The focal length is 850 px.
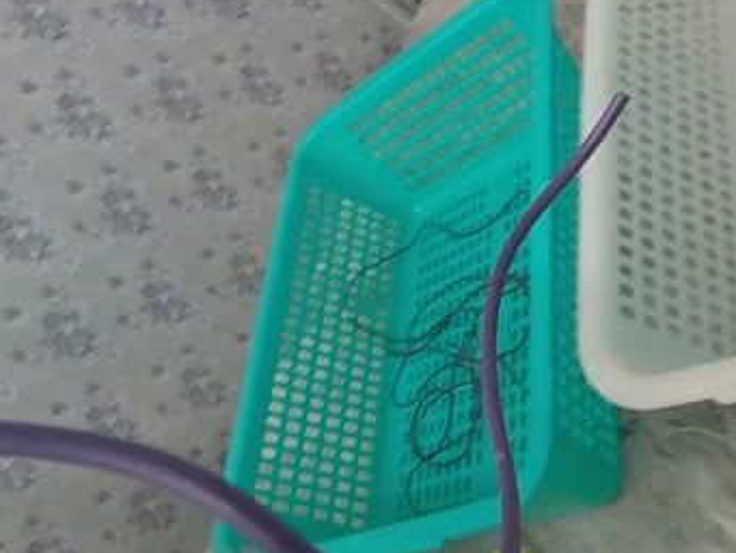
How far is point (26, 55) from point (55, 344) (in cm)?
23.9

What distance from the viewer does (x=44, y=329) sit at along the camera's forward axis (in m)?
0.73

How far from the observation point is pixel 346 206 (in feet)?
2.19

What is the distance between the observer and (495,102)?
0.60m

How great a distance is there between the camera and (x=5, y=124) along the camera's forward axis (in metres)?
0.72

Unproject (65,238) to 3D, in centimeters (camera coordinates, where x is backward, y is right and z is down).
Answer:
(-74.4, -24.9, -3.1)

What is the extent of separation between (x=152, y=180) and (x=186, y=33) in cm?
14.3

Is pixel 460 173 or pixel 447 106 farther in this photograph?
pixel 460 173

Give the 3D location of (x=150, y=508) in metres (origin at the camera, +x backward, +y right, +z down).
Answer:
(-0.779, -0.191, 0.207)

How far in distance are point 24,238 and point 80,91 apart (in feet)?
0.44

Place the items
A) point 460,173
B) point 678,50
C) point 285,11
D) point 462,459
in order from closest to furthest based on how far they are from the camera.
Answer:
1. point 678,50
2. point 462,459
3. point 460,173
4. point 285,11

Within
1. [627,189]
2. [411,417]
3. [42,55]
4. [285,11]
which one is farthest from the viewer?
[285,11]

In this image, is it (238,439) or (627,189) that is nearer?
(627,189)

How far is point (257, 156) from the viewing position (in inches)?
33.31

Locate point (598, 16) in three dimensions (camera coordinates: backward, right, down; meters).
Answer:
(-0.437, 0.123, -0.139)

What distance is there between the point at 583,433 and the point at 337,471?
0.22 m

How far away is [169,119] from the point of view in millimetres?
797

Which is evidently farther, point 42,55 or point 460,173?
point 42,55

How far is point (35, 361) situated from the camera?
2.392 ft

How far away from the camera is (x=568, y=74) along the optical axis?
505 mm

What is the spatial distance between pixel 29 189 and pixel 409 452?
0.39m

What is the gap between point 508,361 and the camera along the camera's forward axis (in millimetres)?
530

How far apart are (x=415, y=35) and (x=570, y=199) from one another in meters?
0.47
